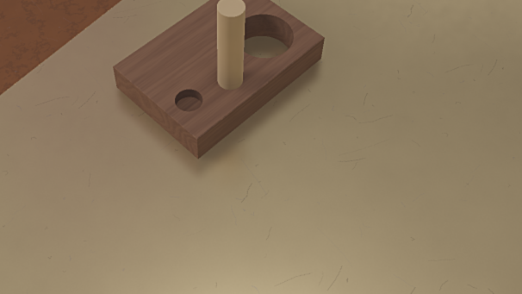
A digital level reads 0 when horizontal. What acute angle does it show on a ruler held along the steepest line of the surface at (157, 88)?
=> Approx. 0°.
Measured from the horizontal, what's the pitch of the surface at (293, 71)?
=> Approx. 90°.
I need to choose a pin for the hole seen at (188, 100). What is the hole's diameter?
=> Approx. 0.017m.
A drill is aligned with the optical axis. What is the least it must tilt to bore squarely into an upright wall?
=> Approx. 56°.
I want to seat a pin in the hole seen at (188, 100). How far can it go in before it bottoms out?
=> Approx. 0.008m.
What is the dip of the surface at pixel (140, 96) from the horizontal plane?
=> Approx. 89°.
